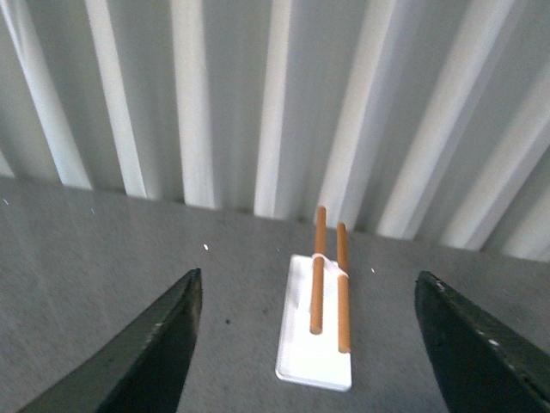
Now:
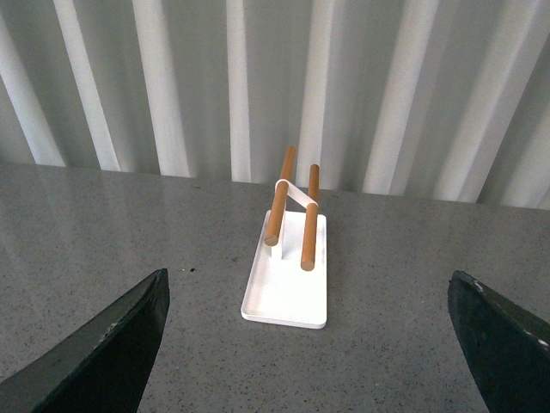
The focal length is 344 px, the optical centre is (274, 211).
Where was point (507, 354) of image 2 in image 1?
on the gripper
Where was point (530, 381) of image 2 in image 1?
on the gripper
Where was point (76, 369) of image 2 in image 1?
on the gripper
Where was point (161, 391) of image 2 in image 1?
out of view
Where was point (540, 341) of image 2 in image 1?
on the gripper
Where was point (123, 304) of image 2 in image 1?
on the gripper
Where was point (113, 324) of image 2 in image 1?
on the gripper
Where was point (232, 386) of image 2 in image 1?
out of view
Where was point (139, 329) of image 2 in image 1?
on the gripper
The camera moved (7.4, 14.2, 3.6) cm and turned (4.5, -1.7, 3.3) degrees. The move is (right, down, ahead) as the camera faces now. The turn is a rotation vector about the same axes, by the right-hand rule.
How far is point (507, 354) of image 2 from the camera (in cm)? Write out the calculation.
In image 1: it moves with the camera, so can't triangulate
Depth by eye: about 7.8 cm
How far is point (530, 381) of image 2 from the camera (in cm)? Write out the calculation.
In image 1: it moves with the camera, so can't triangulate
Depth by eye: about 7.2 cm
